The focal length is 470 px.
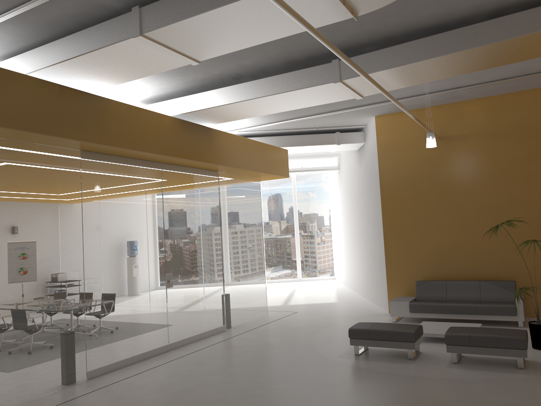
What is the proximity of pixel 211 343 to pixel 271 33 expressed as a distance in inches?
223

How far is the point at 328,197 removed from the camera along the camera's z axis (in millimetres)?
18825

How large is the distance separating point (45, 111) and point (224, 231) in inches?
187

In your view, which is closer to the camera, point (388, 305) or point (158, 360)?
point (158, 360)

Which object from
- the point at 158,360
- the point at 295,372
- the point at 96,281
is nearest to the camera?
the point at 295,372

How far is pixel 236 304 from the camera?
394 inches

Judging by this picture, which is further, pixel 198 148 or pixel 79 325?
pixel 198 148

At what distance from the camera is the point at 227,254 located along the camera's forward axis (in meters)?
9.86

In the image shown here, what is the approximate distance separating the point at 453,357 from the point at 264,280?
17.7ft

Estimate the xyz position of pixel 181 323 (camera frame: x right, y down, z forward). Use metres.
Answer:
(-1.60, 2.17, 8.45)

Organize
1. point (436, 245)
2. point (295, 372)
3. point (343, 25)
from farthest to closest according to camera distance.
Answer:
point (436, 245), point (295, 372), point (343, 25)

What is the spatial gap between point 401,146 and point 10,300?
815 cm

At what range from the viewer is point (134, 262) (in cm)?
759

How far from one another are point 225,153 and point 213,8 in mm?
4800

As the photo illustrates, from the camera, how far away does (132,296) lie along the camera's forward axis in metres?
7.48

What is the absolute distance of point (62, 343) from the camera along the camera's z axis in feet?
20.7

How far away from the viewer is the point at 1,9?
5.10 meters

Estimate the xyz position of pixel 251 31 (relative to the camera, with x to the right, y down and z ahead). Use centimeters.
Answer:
(-21, -186, 509)

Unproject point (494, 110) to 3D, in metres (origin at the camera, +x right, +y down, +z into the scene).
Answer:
(4.60, -1.89, 9.62)

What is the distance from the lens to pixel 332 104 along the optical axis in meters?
9.66

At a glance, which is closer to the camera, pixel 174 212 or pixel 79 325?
pixel 79 325

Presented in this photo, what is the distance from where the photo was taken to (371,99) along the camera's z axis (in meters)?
9.43

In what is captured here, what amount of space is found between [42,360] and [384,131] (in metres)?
8.13
